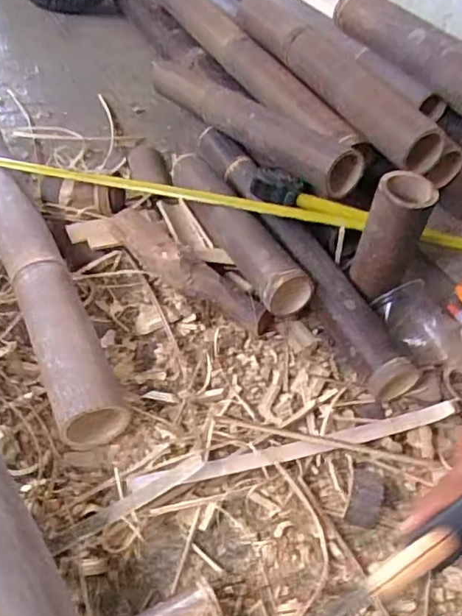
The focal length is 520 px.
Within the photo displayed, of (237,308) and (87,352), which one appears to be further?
(237,308)

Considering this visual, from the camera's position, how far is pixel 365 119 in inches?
30.96

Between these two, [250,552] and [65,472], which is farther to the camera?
[65,472]

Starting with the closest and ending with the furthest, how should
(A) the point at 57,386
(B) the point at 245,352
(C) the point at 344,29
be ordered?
(A) the point at 57,386 → (B) the point at 245,352 → (C) the point at 344,29

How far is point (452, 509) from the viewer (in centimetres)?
34.6

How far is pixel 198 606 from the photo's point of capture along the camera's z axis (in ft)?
1.477

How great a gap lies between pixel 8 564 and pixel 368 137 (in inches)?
28.34

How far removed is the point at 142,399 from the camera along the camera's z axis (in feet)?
2.138

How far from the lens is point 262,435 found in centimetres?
61.7

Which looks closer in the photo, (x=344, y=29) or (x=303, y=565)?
(x=303, y=565)

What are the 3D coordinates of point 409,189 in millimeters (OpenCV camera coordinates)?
(220, -143, 657)

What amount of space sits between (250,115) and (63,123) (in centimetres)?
41.5

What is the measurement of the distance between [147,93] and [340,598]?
39.81 inches

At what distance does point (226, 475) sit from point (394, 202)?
377mm

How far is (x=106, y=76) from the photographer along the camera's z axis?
113.7cm

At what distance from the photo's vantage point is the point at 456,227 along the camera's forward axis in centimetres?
82.9

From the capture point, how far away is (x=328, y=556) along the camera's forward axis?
53.1 cm

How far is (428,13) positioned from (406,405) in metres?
0.716

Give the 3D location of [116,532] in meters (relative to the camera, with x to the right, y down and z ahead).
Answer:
(-0.121, 0.239, 0.538)

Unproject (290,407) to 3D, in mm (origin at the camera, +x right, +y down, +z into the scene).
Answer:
(75, 127, 648)

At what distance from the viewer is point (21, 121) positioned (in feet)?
3.439

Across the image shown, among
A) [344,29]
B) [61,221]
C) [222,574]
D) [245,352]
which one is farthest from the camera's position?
[344,29]

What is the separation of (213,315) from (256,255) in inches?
4.26
